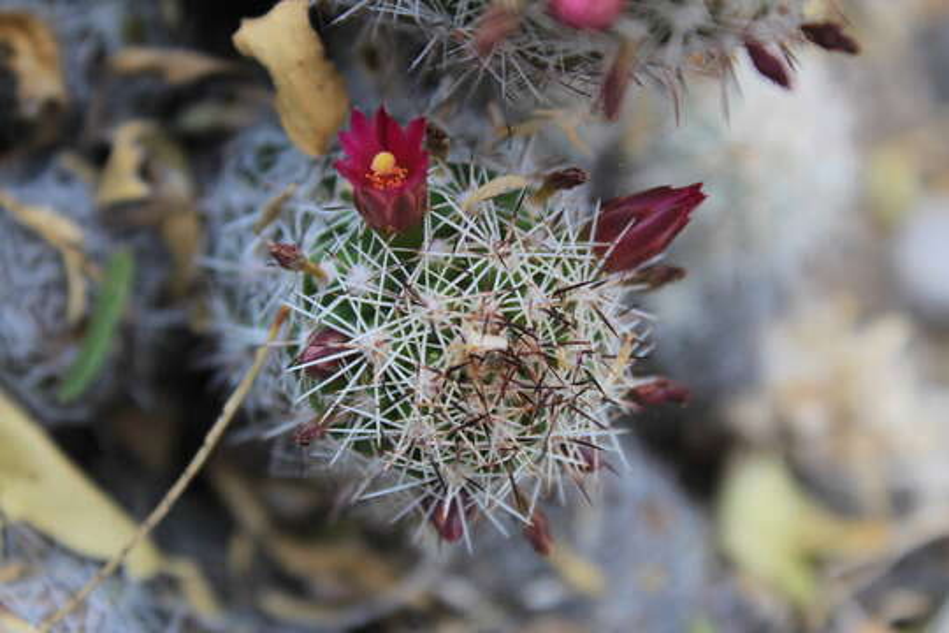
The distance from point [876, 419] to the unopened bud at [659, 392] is 10.9 cm.
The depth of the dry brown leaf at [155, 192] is 22.5 cm.
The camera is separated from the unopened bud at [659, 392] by 19.1 cm.
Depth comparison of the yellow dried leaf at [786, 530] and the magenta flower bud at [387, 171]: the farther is the yellow dried leaf.
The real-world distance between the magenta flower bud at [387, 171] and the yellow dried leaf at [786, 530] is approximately 13.4 cm.
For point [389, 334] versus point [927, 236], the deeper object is point [927, 236].
